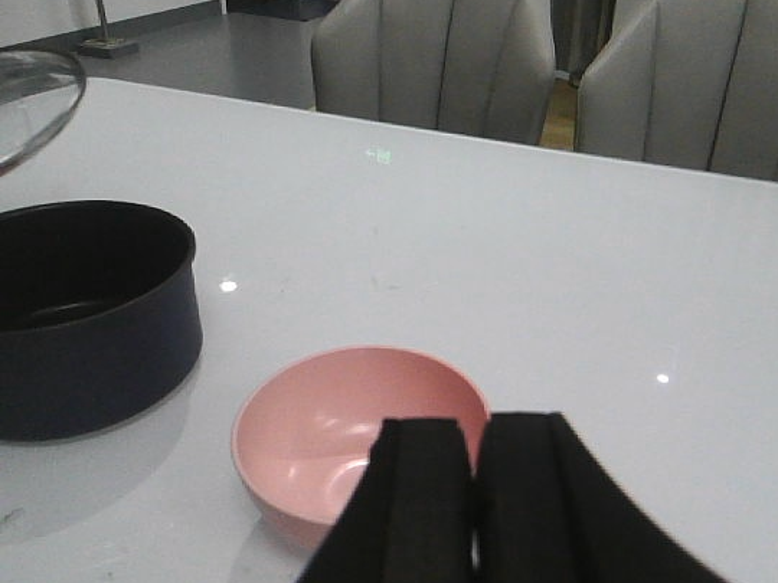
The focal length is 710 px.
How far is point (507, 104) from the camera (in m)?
1.343
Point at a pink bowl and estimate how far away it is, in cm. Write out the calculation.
Pixel: (306, 432)
Edges: (247, 484), (460, 373)
Span in pixels = sqrt((460 - 247)^2 + (484 - 373)^2) = 240 px
Real span: about 13.0 cm
Distance from the camera = focal length * real span / span in pixels = 710 * 13.0 / 240 = 38.5 cm
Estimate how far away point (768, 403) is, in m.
0.493
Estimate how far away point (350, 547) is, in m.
0.082
